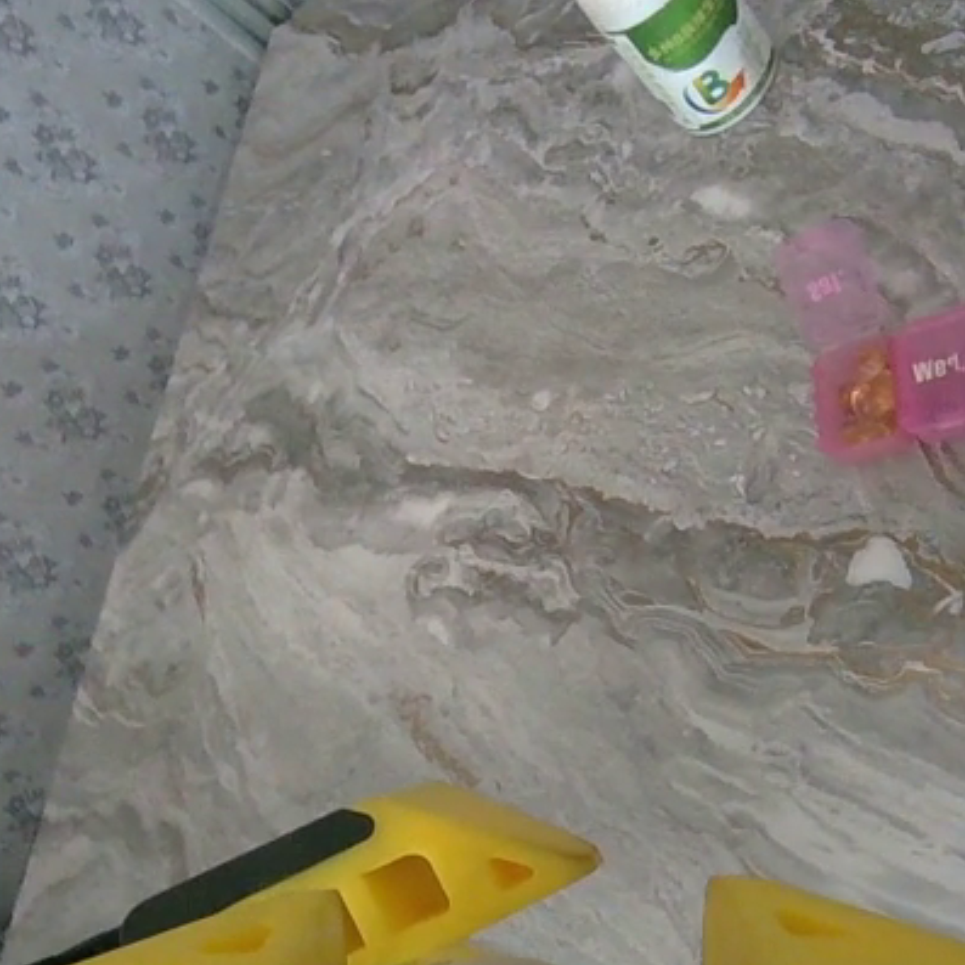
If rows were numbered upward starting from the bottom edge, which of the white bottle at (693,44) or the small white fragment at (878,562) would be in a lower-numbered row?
the small white fragment
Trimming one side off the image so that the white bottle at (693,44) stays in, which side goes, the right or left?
left
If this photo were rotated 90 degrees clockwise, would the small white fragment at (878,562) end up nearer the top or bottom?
bottom
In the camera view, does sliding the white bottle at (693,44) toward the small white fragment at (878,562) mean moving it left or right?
right
